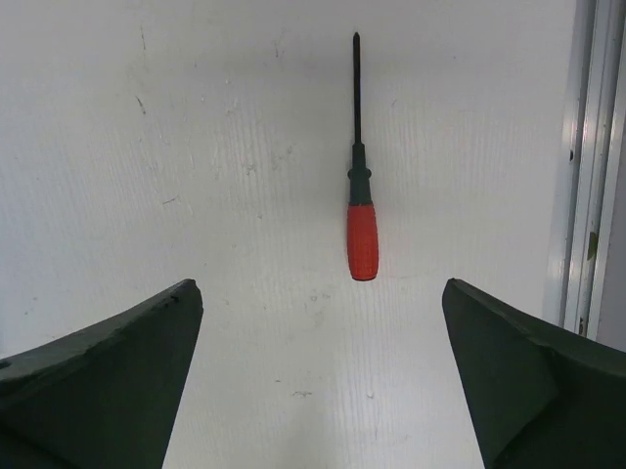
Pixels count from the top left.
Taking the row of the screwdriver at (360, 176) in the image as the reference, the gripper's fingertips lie below it.
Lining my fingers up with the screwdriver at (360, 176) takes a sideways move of 2.5 cm to the right.
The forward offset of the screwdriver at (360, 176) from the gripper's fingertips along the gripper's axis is 13.6 cm.
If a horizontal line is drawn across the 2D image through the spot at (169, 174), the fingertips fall below it.
